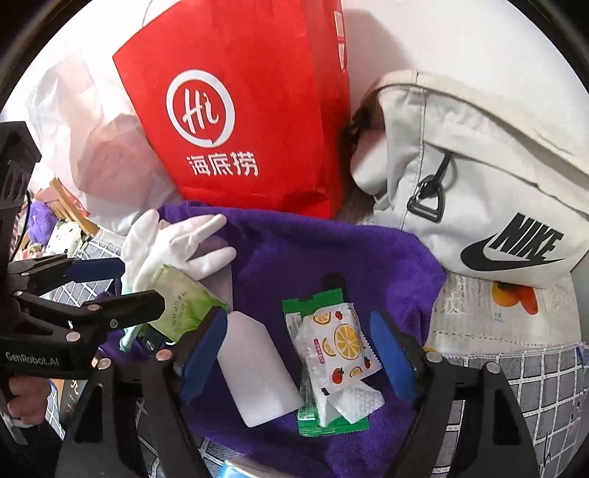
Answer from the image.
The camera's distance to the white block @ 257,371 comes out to 4.9 in.
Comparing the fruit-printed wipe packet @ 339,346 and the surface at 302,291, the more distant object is the surface at 302,291.
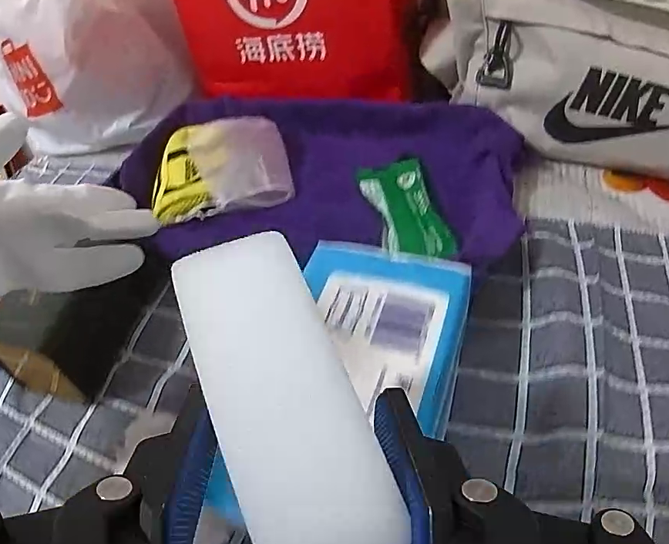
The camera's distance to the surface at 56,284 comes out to 8.1 in.
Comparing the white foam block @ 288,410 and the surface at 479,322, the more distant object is the surface at 479,322.
